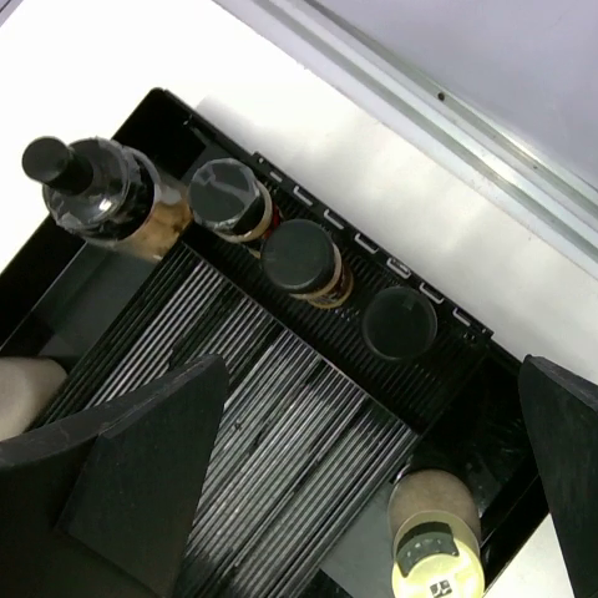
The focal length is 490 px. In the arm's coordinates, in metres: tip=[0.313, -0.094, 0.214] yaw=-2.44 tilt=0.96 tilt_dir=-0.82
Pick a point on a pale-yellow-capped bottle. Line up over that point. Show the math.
Pale-yellow-capped bottle: at (436, 551)
Going straight down, the gripper lands at: (387, 358)
Gap right in the image ≈ 0.024 m
Gap up in the image ≈ -0.095 m
Image right, in the arm's axes = (cos(yaw), sin(yaw)) = (cos(-2.44), sin(-2.44)) = (-0.764, -0.645)
Image up, in the arm's axes = (-sin(yaw), cos(yaw)) = (0.645, -0.764)
Move = gap right × image right + gap up × image up = 0.024 × (-0.764, -0.645) + (-0.095) × (0.645, -0.764) = (-0.080, 0.057) m
Target = tip + move = (0.313, -0.094) + (-0.080, 0.057) = (0.233, -0.037) m
Length of the move = √((-0.080)² + 0.057²) = 0.098 m
Lined up to begin with (within 0.02 m)? 0.098 ≥ 0.02, so no
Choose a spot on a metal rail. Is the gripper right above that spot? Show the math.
Metal rail: at (561, 212)
Going straight down, the gripper lands at: (387, 358)
Gap right in the image ≈ 0.131 m
Gap up in the image ≈ 0.112 m
Image right, in the arm's axes = (cos(yaw), sin(yaw)) = (cos(-2.44), sin(-2.44)) = (-0.764, -0.645)
Image up, in the arm's axes = (-sin(yaw), cos(yaw)) = (0.645, -0.764)
Move = gap right × image right + gap up × image up = 0.131 × (-0.764, -0.645) + 0.112 × (0.645, -0.764) = (-0.028, -0.170) m
Target = tip + move = (0.313, -0.094) + (-0.028, -0.170) = (0.285, -0.264) m
Length of the move = √((-0.028)² + (-0.170)²) = 0.172 m
Lined up (within 0.02 m)? 0.172 ≥ 0.02, so no
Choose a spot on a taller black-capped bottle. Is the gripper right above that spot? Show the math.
Taller black-capped bottle: at (101, 198)
Going straight down, the gripper lands at: (387, 358)
Gap right in the image ≈ -0.159 m
Gap up in the image ≈ 0.090 m
Image right, in the arm's axes = (cos(yaw), sin(yaw)) = (cos(-2.44), sin(-2.44)) = (-0.764, -0.645)
Image up, in the arm's axes = (-sin(yaw), cos(yaw)) = (0.645, -0.764)
Move = gap right × image right + gap up × image up = -0.159 × (-0.764, -0.645) + 0.090 × (0.645, -0.764) = (0.180, 0.034) m
Target = tip + move = (0.313, -0.094) + (0.180, 0.034) = (0.493, -0.060) m
Length of the move = √(0.180² + 0.034²) = 0.183 m
Lined up (within 0.02 m)? 0.183 ≥ 0.02, so no
